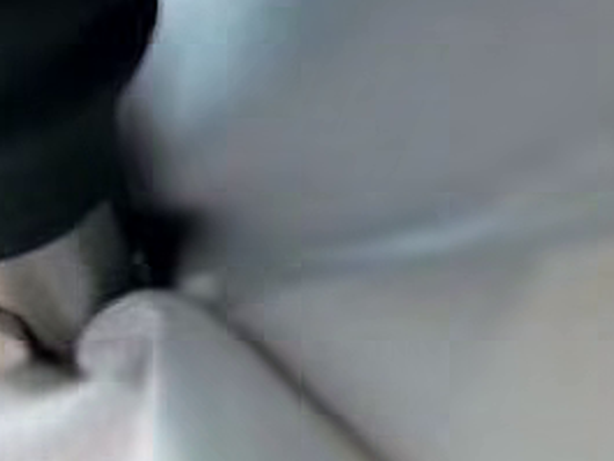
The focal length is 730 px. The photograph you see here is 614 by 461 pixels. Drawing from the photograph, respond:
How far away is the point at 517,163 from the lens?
90 mm

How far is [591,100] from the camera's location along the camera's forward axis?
0.271ft

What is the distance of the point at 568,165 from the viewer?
8.7 cm

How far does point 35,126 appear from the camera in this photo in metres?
0.067

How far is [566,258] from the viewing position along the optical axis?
0.294ft

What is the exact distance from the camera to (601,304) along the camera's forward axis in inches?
3.43

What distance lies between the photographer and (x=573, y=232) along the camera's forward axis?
3.50 inches

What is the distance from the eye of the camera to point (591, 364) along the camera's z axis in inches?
3.45

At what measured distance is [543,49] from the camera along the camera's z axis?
0.084 metres
